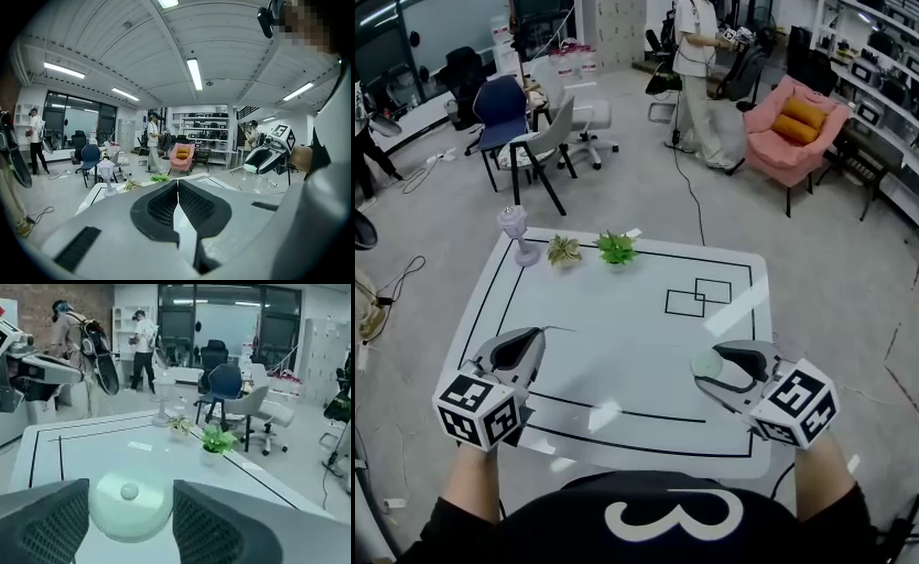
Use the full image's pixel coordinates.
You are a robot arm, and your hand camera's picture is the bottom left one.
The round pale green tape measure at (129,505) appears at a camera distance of 9.6 centimetres.
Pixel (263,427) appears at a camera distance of 245.0 centimetres.
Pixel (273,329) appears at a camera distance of 413.1 centimetres.
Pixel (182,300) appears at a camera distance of 403.9 centimetres.
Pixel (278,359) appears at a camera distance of 441.7 centimetres.
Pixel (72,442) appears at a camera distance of 51.1 centimetres.
